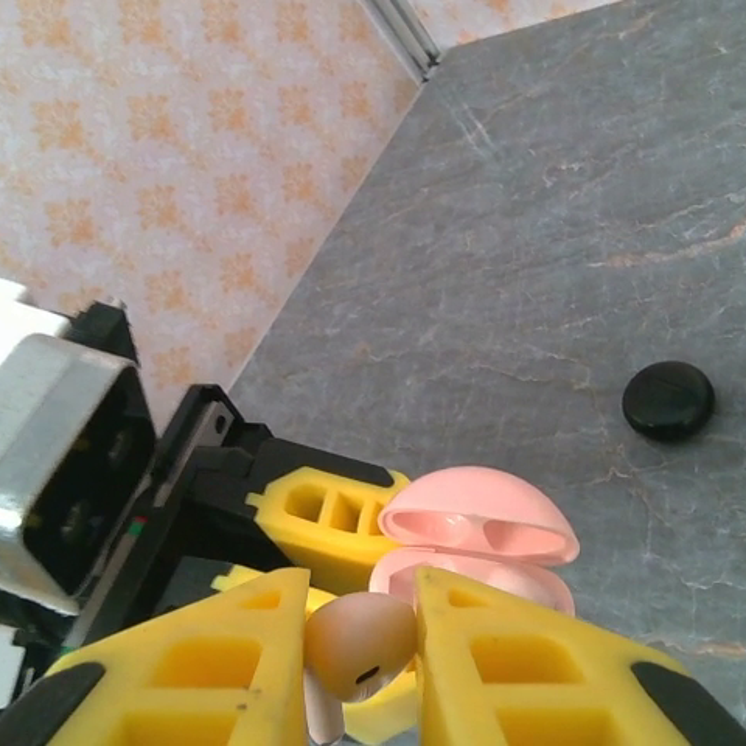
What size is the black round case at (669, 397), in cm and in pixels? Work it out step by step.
Physical size ≈ 4.8 cm
Edge pixels: (669, 361), (669, 442)
Size in pixels = 442 - 361 = 81 px
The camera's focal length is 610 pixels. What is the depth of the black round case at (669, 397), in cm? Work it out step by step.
Depth = focal length * physical size / size in pixels = 610 * 4.8 / 81 = 36.1 cm
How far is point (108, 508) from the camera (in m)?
0.13
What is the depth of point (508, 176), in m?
0.57
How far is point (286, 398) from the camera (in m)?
0.61
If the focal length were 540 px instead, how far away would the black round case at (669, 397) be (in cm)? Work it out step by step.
Depth = focal length * physical size / size in pixels = 540 * 4.8 / 81 = 32.0 cm
